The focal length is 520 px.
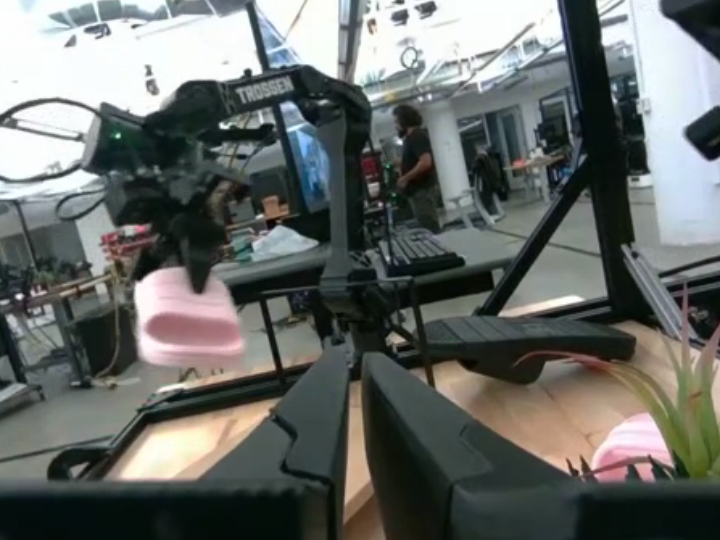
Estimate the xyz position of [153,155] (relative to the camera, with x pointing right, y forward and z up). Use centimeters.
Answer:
(-21.1, 51.6, 11.7)

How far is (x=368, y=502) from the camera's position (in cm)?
43.0

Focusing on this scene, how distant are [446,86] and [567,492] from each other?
4.643m

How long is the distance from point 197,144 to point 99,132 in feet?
0.319

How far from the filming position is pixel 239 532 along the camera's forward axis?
34 mm

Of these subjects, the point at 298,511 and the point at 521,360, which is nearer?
the point at 298,511

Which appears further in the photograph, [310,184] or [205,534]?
[310,184]

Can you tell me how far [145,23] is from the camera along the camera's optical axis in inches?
141.48

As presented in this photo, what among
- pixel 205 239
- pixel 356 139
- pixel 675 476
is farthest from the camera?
pixel 356 139

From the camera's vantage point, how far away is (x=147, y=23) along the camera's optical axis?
11.795 feet

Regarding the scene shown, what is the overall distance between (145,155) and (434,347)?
39.8 cm

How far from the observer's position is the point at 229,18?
375.2 cm

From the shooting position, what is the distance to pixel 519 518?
0.044 meters

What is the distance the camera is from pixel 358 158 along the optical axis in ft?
2.444

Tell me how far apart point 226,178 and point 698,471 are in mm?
463

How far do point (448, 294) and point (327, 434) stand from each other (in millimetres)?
1025

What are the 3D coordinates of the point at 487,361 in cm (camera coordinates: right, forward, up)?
(15.1, 64.5, -11.1)

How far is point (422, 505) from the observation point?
66 millimetres

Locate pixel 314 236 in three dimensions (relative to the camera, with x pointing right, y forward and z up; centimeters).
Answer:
(-11.4, 128.4, 8.3)

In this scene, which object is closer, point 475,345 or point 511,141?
point 475,345

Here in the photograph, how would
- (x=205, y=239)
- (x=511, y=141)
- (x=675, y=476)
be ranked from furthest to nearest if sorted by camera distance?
(x=511, y=141) > (x=205, y=239) > (x=675, y=476)

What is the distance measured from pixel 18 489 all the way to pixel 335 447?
1.56 inches

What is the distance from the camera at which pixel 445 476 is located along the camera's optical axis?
0.198 ft
